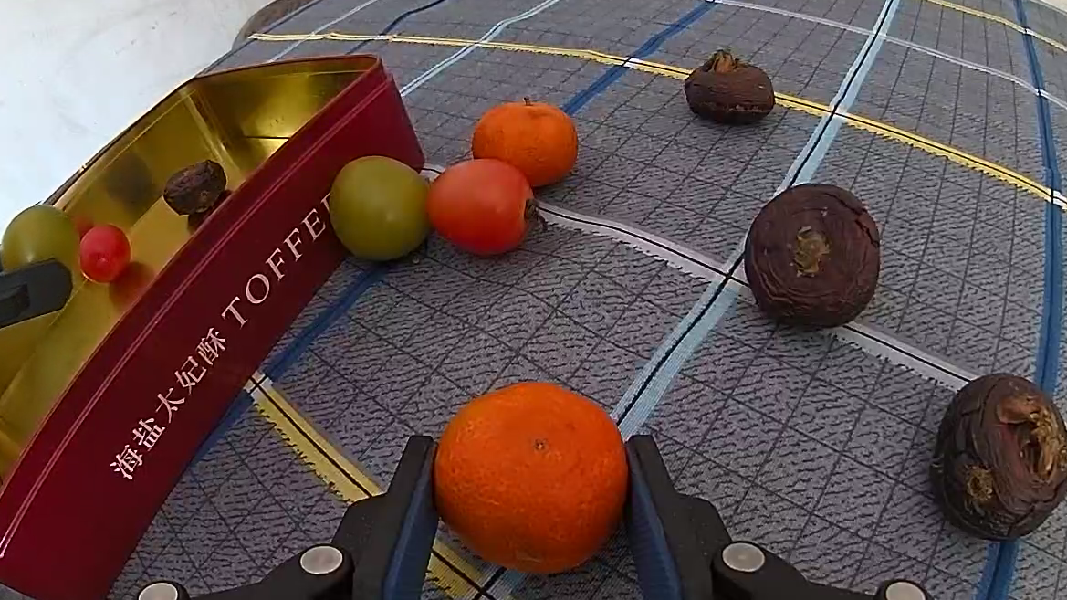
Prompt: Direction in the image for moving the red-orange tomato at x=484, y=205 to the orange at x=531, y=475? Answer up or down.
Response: down

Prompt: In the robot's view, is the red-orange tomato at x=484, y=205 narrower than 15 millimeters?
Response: no

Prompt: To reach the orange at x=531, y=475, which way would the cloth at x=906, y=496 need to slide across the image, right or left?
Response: left

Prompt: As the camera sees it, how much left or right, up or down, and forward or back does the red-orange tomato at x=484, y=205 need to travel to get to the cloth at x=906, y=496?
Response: right by 103 millimeters, down by 75 millimeters, back by 62 millimeters

